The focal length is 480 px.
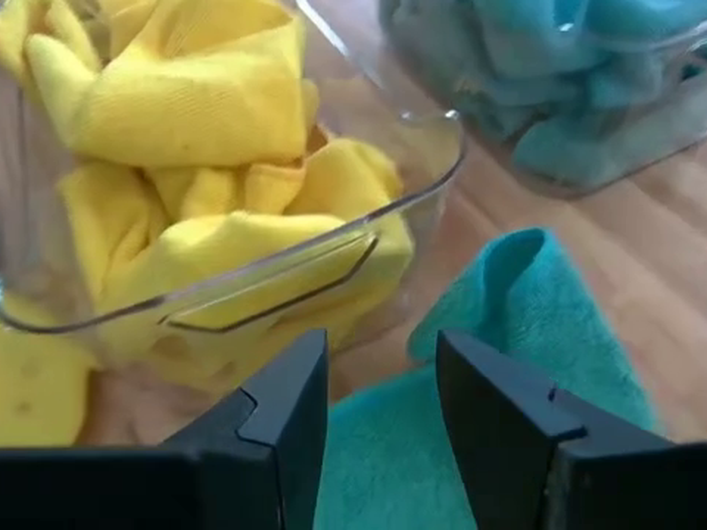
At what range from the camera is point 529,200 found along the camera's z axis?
0.301m

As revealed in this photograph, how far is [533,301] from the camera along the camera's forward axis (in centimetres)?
20.1

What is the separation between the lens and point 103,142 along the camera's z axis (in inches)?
8.55

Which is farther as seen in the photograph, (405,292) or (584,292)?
(405,292)

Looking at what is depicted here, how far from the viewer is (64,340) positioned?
24.5cm

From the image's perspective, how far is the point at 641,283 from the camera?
0.863 feet

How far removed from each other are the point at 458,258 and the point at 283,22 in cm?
17.8

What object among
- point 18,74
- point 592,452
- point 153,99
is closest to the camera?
point 592,452

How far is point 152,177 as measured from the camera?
0.235m

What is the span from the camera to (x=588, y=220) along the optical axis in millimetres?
290

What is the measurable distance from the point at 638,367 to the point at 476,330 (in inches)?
3.55

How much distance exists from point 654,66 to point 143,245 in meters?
0.267

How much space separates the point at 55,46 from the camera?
0.811 feet

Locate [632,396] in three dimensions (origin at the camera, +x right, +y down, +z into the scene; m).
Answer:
(0.110, 0.052, 0.192)

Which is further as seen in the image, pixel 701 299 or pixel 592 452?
pixel 701 299

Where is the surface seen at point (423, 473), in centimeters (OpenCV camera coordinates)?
(3.0, 9.0, 20.8)

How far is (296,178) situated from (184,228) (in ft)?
0.239

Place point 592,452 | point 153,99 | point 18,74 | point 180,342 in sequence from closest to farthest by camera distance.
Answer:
point 592,452
point 180,342
point 153,99
point 18,74

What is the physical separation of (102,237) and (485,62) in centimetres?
22.9

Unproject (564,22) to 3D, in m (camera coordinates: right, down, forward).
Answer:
(0.110, -0.126, 0.252)

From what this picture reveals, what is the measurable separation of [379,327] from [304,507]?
17.9 cm

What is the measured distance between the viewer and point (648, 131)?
0.286 m

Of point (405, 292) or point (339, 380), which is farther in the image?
point (405, 292)
